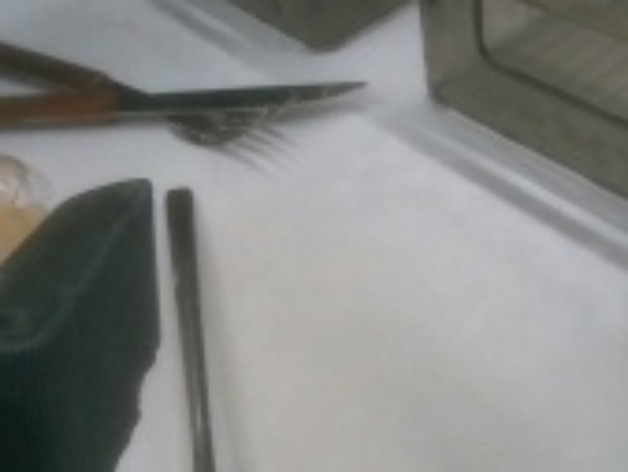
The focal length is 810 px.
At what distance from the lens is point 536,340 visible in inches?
9.08

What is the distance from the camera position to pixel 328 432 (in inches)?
8.69

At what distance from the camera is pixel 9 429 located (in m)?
0.07

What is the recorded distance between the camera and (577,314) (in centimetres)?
23.5

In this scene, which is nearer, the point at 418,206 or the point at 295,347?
the point at 295,347

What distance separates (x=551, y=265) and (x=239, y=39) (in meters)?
0.20

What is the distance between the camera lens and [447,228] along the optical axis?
267mm

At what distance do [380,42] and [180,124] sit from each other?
96mm

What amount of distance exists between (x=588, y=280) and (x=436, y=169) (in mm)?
71

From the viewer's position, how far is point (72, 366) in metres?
0.07

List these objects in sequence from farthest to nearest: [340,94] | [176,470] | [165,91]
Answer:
[165,91] > [340,94] > [176,470]

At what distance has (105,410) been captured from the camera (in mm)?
83

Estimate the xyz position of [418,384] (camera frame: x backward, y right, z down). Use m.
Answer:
(-0.227, 0.029, 0.041)

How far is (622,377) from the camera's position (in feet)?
0.71

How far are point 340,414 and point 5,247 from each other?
13.8 cm

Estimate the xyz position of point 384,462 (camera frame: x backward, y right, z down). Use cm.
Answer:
(-21.2, 1.8, 5.8)

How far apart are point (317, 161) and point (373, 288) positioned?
68 millimetres

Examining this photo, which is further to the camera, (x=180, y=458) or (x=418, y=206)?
(x=418, y=206)

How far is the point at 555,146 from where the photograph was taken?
27.3cm

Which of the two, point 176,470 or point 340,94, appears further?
point 340,94

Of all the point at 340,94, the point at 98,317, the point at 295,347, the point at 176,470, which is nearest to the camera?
the point at 98,317

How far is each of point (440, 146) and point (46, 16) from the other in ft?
0.79

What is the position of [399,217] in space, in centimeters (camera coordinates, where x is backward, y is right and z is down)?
(-27.4, 2.9, -0.7)
